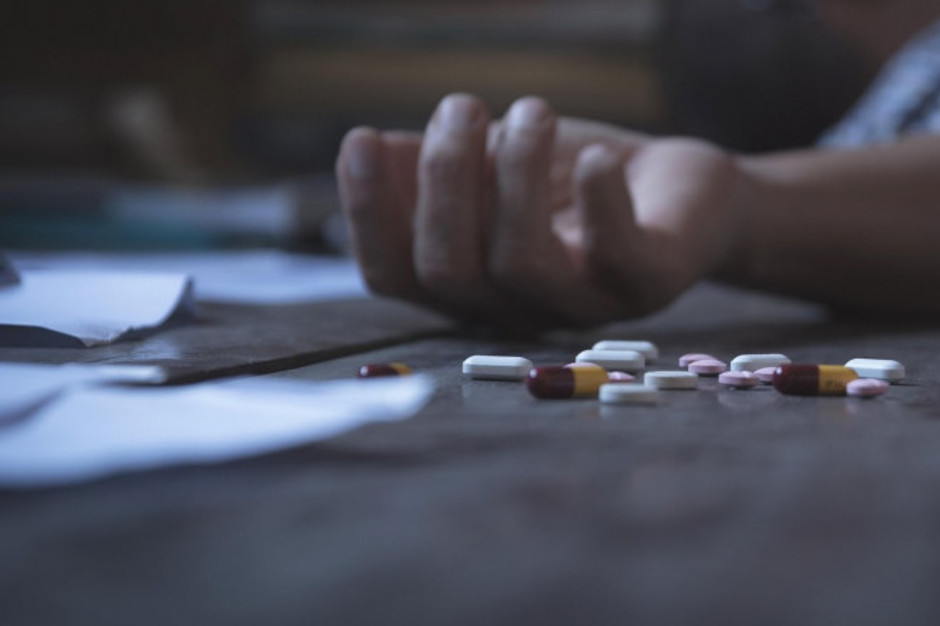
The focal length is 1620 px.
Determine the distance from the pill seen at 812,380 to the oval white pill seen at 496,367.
7.3cm
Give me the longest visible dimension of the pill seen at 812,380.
1.9cm
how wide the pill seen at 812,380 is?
0.6cm
